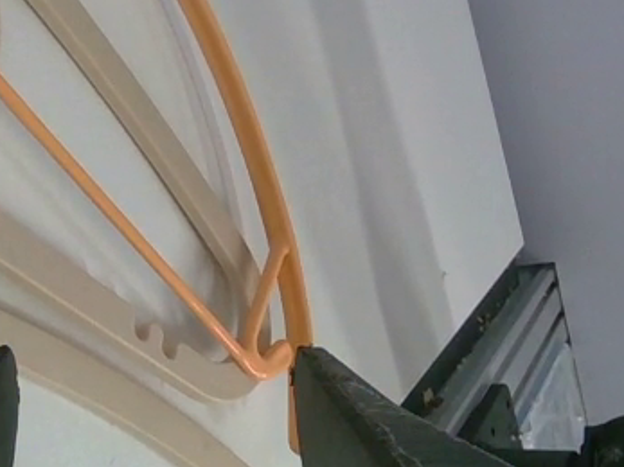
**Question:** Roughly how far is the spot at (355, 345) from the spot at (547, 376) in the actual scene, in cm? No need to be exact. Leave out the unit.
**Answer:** 33

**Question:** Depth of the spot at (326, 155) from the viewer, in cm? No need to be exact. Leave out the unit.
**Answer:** 42

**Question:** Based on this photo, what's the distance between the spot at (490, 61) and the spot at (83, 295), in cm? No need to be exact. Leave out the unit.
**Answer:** 56

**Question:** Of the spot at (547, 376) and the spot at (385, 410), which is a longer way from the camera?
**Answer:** spot at (547, 376)

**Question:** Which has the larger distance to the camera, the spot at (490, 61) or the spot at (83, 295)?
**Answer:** spot at (490, 61)

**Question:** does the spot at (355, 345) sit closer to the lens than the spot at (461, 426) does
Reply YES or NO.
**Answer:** YES

